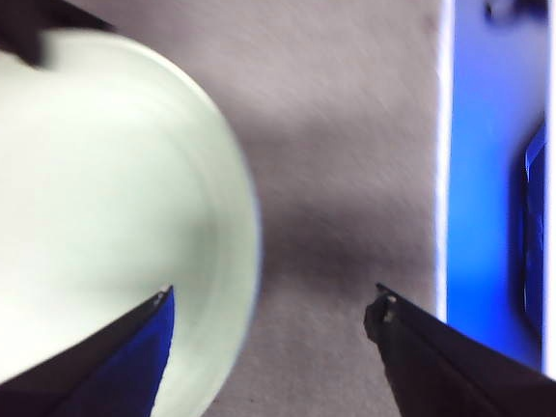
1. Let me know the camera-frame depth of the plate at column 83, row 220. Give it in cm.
23.2
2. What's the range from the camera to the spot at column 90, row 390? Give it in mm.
82
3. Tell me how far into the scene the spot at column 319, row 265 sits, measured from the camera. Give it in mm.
261
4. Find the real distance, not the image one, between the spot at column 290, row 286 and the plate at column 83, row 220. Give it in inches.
4.8
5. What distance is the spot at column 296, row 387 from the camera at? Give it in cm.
26.0
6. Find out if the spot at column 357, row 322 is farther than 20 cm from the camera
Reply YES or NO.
YES
